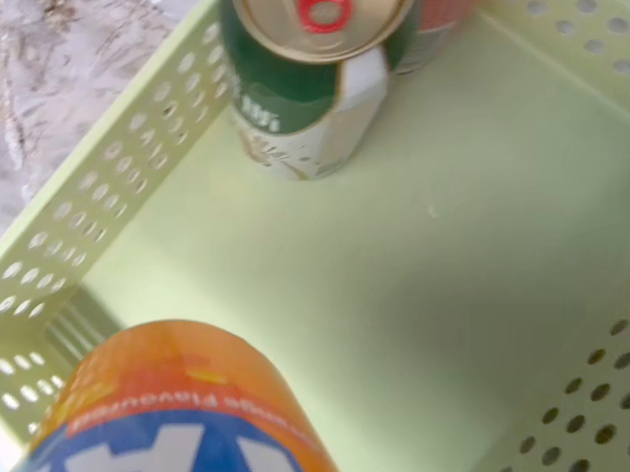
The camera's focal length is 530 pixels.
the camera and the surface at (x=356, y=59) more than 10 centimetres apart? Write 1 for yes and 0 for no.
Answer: 1
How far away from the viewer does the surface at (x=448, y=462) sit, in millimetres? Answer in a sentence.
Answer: In camera coordinates, the surface at (x=448, y=462) has a depth of 262 millimetres.
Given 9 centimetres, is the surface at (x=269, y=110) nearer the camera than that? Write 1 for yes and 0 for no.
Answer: 0
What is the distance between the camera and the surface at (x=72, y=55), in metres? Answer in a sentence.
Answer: From the viewpoint of this photo, the surface at (x=72, y=55) is 0.273 metres away.
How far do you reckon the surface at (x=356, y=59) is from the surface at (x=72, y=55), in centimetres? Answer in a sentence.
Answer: The vector from the surface at (x=356, y=59) to the surface at (x=72, y=55) has a length of 18.5 centimetres.
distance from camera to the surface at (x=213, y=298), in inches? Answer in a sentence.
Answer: Relative to the camera, the surface at (x=213, y=298) sits at a depth of 10.2 inches.
